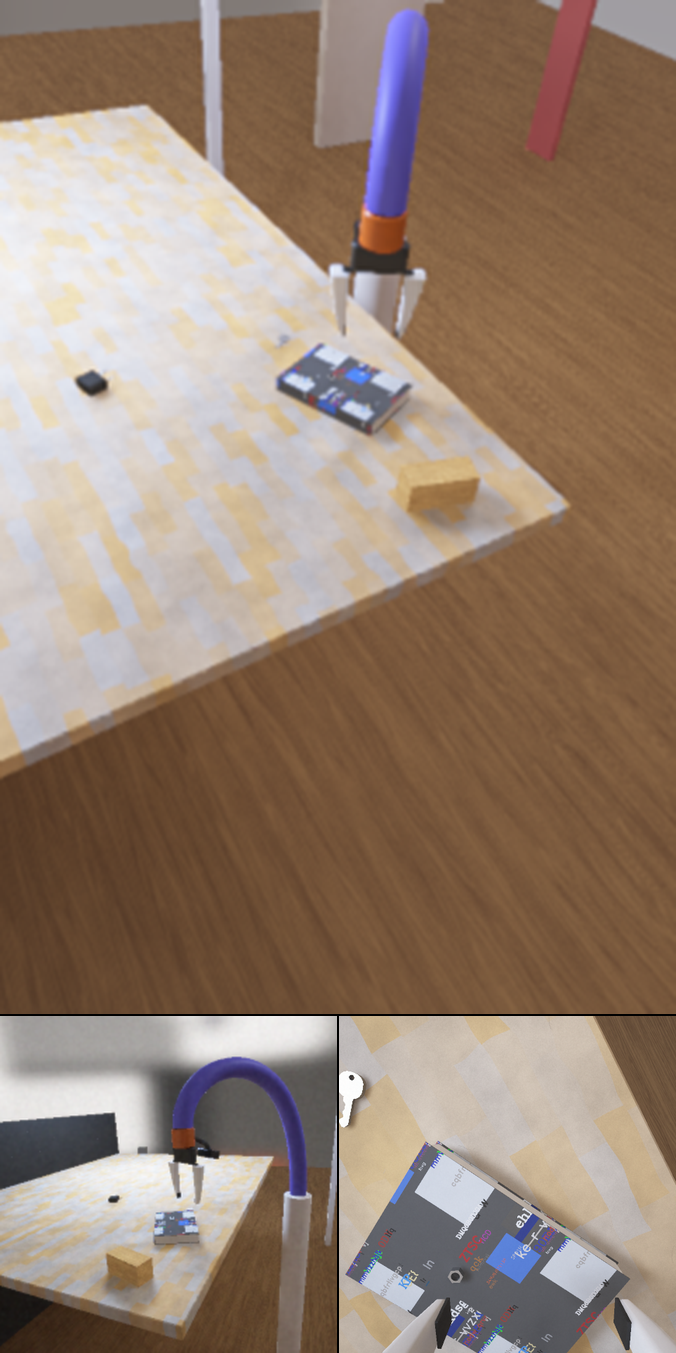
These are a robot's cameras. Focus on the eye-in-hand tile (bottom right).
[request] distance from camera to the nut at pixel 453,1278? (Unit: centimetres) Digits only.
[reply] 19
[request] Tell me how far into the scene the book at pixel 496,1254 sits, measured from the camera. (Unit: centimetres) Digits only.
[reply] 19
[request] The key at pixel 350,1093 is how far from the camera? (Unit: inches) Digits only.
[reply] 8
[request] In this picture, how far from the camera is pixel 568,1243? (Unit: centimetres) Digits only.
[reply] 18
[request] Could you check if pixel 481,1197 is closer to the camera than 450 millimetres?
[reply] Yep.
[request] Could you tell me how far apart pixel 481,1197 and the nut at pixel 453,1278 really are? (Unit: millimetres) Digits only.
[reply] 64
